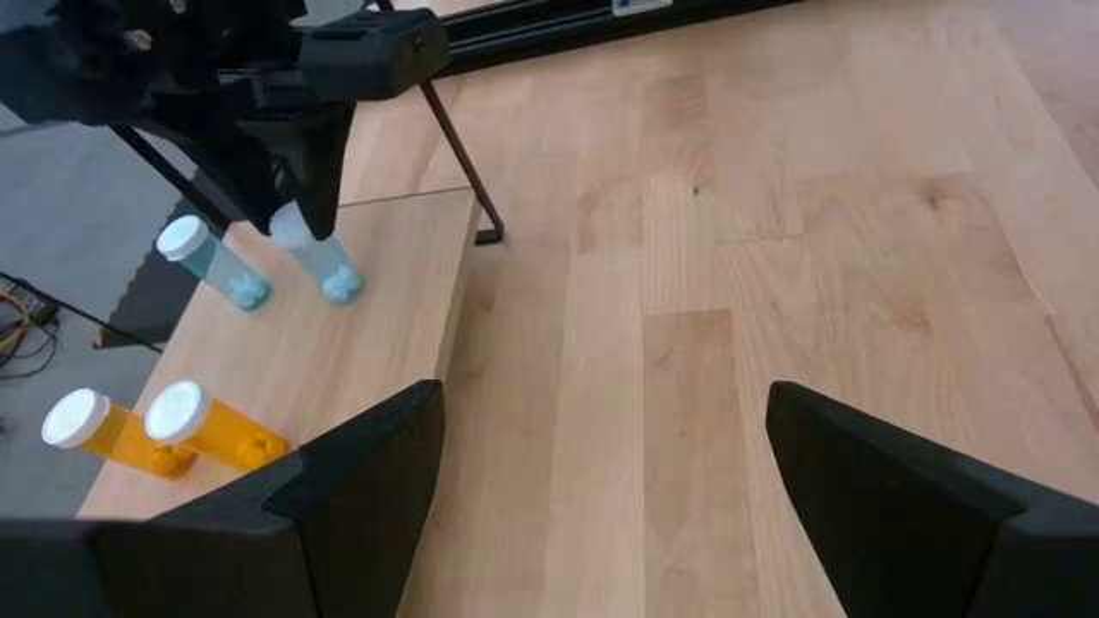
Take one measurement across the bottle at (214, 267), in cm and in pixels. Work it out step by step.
True size ≈ 6.6 cm
Edge pixels: (169, 225), (257, 307)
Apparent size = sqrt((257 - 169)^2 + (307 - 225)^2) = 120 px
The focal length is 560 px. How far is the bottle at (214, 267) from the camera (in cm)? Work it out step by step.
Depth = focal length * true size / apparent size = 560 * 6.6 / 120 = 30.8 cm
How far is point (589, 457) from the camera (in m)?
0.279
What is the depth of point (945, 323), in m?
0.266
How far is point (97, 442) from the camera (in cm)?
24.8
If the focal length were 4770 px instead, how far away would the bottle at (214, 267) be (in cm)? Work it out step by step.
Depth = focal length * true size / apparent size = 4770 * 6.6 / 120 = 262.4 cm
